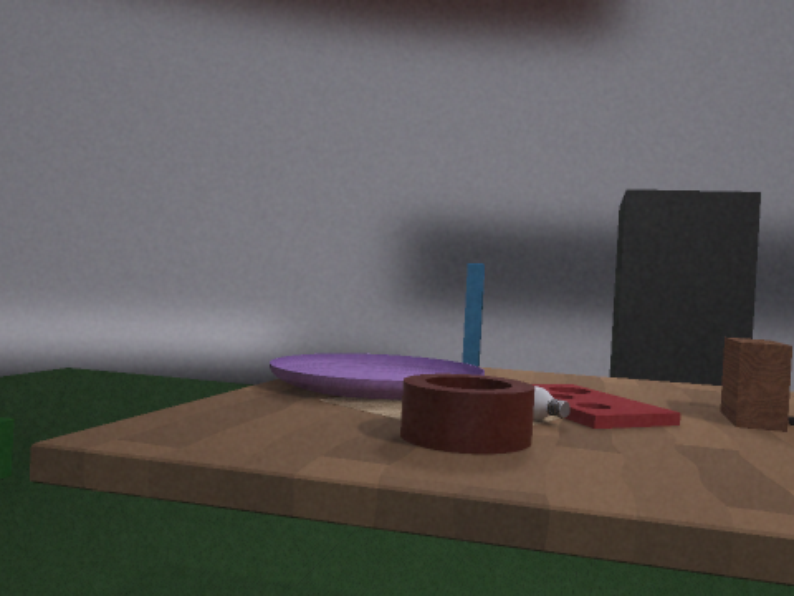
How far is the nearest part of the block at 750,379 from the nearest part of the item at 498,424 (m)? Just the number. 0.259
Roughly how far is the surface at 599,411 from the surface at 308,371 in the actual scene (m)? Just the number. 0.416
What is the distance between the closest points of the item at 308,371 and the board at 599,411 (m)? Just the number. 0.022
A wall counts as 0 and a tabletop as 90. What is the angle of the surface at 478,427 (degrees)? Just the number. 0
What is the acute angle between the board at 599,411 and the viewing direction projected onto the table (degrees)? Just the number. 19
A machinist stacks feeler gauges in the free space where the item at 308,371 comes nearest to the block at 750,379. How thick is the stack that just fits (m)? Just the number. 0.283
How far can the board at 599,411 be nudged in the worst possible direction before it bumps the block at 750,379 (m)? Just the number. 0.065
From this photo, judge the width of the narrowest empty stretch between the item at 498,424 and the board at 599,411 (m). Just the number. 0.088
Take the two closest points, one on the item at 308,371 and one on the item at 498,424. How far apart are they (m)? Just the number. 0.096
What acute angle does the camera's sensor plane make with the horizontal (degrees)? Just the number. 89
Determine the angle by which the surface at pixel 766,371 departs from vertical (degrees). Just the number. 0
